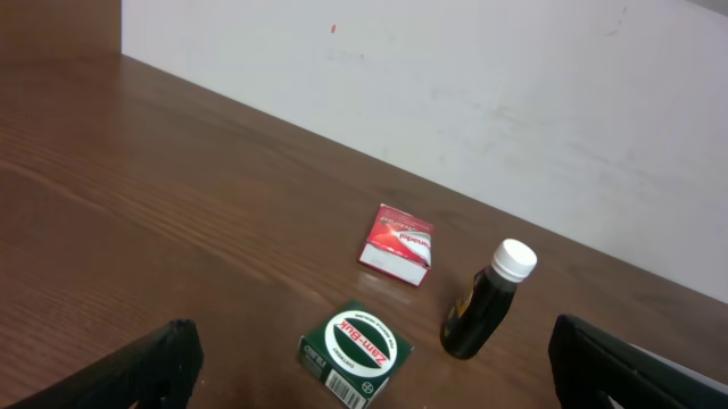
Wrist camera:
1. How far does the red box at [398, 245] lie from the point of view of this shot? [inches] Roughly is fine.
15 inches
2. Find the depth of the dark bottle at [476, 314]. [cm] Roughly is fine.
30 centimetres
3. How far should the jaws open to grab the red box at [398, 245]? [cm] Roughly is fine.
7 centimetres
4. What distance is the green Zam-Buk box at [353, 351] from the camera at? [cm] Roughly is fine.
26 centimetres
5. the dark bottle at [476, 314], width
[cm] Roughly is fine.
3 centimetres
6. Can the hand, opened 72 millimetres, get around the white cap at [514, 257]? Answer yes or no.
yes
